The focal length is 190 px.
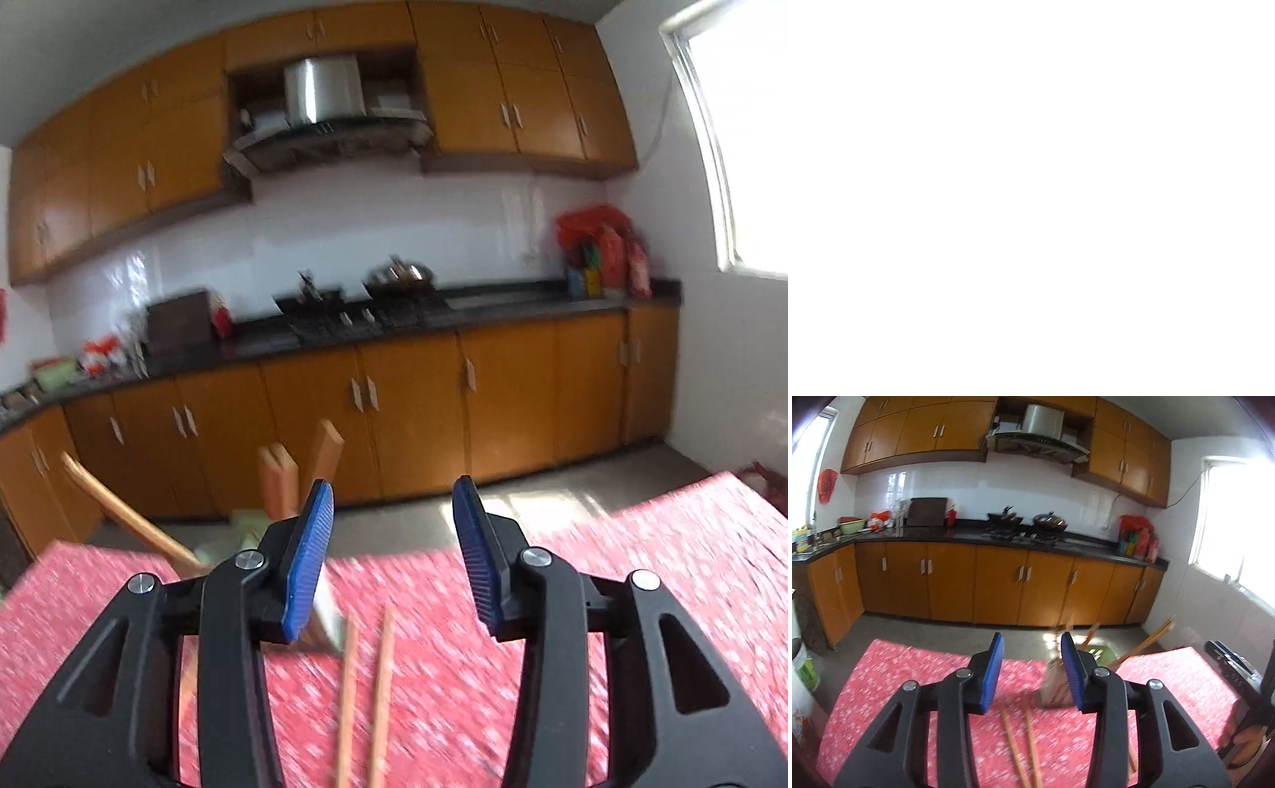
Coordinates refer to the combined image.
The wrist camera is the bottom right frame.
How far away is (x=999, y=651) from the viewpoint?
4.11 inches

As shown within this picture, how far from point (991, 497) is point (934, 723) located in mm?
1818

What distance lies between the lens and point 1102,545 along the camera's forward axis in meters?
2.019

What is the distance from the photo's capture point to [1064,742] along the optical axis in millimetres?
265

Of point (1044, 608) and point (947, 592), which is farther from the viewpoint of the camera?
point (1044, 608)

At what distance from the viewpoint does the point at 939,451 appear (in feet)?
3.388

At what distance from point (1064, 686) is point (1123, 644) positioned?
162.2 cm

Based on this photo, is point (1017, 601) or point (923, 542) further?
point (1017, 601)

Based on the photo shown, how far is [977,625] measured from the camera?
5.232ft

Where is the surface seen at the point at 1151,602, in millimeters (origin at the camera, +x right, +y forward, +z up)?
(1369, 1829, -113)

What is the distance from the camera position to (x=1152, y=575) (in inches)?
65.42

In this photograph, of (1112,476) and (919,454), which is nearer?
(919,454)

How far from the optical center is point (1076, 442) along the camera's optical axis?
4.834 ft

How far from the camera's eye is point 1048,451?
126.6 cm

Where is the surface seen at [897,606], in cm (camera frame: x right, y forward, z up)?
(-118.0, 131.1, -12.3)

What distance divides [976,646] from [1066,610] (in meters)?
0.833

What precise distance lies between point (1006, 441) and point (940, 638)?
1.697 meters
